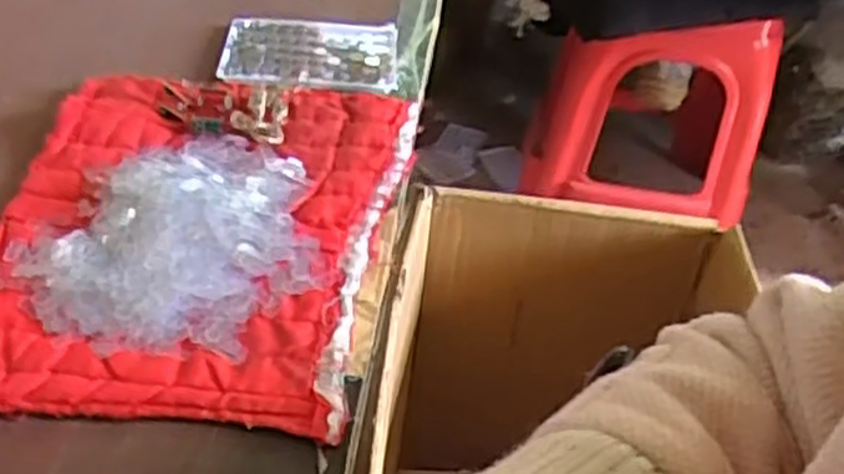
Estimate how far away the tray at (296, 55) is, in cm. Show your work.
Endpoints: (221, 52), (397, 59)
Real span ≈ 13.2 cm
Apparent span = √((397 - 221)² + (59 - 52)²) = 176 px
Focal length ≈ 900 px
Distance = focal length · real span / apparent span = 900 · 13.2 / 176 = 67.5 cm
